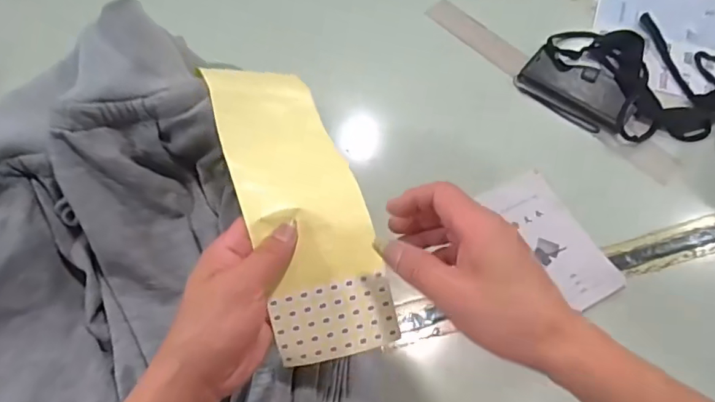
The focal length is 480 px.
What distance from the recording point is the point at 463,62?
2.647 feet

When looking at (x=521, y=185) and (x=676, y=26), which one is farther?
(x=676, y=26)

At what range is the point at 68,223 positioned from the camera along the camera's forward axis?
417mm

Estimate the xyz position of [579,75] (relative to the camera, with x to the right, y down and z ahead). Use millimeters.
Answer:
(341, -193, 739)

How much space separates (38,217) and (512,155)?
0.63 meters

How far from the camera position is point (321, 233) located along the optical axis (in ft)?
1.17

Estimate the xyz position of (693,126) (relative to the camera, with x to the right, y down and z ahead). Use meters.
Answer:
(0.490, -0.109, 0.702)

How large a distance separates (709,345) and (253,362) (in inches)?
21.94

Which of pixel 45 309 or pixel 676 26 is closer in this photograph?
pixel 45 309

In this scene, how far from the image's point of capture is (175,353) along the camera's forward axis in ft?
0.97

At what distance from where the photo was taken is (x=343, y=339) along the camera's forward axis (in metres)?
0.36

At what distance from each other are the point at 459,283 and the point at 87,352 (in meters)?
0.31

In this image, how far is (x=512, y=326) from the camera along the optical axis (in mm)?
281

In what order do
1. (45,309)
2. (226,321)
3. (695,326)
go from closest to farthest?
(226,321) → (45,309) → (695,326)

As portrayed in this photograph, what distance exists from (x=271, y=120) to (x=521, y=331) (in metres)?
0.24

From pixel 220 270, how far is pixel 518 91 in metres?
0.60

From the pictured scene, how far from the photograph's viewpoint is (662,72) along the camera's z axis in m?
0.75

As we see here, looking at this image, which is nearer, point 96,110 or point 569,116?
point 96,110

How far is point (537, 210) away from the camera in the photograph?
2.124ft

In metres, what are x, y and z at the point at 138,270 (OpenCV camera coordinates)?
(-0.183, 0.058, 0.407)

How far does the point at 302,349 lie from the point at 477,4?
28.03 inches

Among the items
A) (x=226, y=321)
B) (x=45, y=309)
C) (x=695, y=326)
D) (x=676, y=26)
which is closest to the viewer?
(x=226, y=321)

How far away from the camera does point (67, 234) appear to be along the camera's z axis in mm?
417
